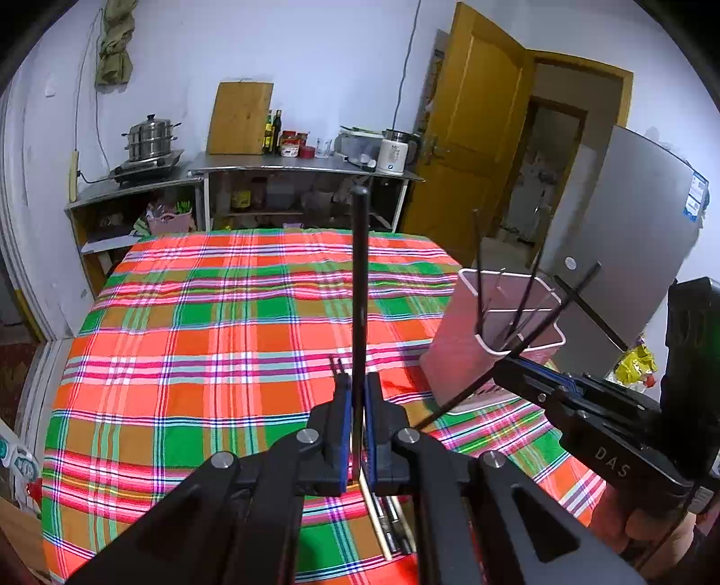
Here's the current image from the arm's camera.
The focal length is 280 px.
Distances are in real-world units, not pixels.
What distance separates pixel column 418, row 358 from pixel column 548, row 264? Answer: 2.989m
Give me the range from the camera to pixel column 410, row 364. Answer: 0.350m
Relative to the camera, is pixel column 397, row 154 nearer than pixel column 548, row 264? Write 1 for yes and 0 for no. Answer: 1
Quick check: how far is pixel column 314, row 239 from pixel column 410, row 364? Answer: 0.353m
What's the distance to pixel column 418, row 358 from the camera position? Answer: 0.361m
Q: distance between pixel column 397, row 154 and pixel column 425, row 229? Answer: 0.612m
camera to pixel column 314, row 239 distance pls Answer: 0.576m
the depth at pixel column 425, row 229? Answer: 1.713m
